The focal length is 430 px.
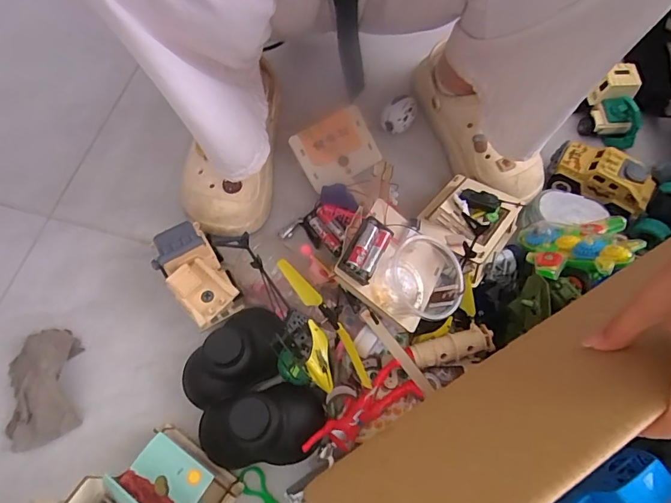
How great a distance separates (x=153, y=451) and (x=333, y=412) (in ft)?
0.553

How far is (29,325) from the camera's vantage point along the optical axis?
0.469m

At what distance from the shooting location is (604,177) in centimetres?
51.2

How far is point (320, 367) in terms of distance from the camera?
0.384 meters

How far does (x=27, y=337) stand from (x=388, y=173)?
0.429 m

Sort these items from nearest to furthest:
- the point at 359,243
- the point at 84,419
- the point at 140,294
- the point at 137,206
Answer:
the point at 359,243 < the point at 84,419 < the point at 140,294 < the point at 137,206

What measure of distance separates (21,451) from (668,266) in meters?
0.549

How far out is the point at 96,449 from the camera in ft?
1.400

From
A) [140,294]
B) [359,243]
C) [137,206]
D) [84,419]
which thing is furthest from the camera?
[137,206]

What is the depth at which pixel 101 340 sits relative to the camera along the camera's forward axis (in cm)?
47.0

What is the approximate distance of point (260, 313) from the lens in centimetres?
46.5

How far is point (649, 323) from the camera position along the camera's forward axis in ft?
0.833

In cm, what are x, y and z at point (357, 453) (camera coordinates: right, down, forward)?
(1.5, 13.9, 29.9)

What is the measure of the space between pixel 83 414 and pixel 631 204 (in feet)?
2.126

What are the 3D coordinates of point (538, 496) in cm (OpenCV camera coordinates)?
(9.8, 11.9, 21.0)

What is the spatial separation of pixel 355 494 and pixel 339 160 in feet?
1.268

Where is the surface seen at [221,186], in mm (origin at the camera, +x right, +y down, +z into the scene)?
(-126, -72, 482)

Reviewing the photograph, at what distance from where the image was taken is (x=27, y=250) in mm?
505

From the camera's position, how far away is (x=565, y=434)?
24.2cm

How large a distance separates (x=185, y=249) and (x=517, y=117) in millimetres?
349

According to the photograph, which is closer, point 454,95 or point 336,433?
point 336,433

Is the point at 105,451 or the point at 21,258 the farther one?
the point at 21,258

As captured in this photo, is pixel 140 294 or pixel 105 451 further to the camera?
pixel 140 294
